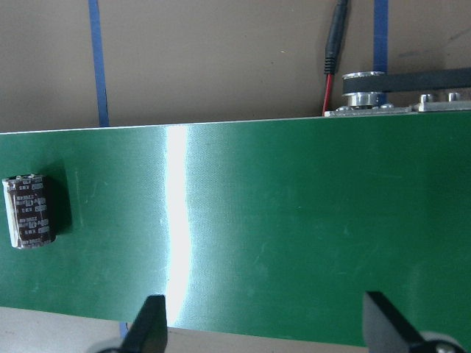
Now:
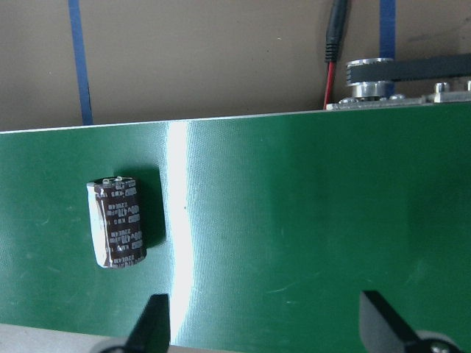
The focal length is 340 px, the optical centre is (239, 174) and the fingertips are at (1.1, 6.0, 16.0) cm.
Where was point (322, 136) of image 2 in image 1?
[320, 140]
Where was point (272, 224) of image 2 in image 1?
[270, 219]
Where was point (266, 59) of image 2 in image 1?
[270, 70]
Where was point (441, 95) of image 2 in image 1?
[425, 105]
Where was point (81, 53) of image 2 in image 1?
[100, 61]
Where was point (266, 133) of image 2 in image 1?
[268, 136]
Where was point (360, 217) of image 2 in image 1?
[356, 214]
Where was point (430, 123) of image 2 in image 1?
[416, 129]
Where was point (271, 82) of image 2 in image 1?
[274, 91]
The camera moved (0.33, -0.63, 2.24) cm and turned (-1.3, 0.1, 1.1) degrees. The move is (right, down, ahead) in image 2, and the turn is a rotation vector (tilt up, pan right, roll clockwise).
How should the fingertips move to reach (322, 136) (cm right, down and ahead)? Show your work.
Same point in image 1: (320, 140)
Lens distortion: small
With the camera's turn undone = (320, 140) rotated by (1.3, -0.1, -1.1) degrees = (319, 131)
Shift in y = 131 - 136 = -5 px, too small to triangulate
Depth by eye ≈ 18.8 cm
Right of the camera = (x - centre x) × depth / focal length = (322 - 239) × 18.8 / 340 = 4.6 cm
Down from the camera = (y - centre y) × depth / focal length = (136 - 174) × 18.8 / 340 = -2.1 cm
From the fingertips = (right, down, depth) - fingertips = (4.6, -2.1, 18.8) - (1.1, 6.0, 16.0) = (3.5, -8.1, 2.8) cm
Between the fingers? no
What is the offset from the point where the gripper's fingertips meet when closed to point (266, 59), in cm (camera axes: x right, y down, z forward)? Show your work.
Same point in image 1: (270, 70)
Lens distortion: small
With the camera's turn undone = (270, 70) rotated by (1.3, -0.1, -1.1) degrees = (268, 61)
Shift in x = 268 - 266 = 2 px, too small to triangulate
Depth by eye ≈ 25.3 cm
Right of the camera = (x - centre x) × depth / focal length = (266 - 239) × 25.3 / 340 = 2.0 cm
Down from the camera = (y - centre y) × depth / focal length = (59 - 174) × 25.3 / 340 = -8.6 cm
From the fingertips = (right, down, depth) - fingertips = (2.0, -8.6, 25.3) - (1.1, 6.0, 16.0) = (0.9, -14.6, 9.3) cm
Between the fingers? no
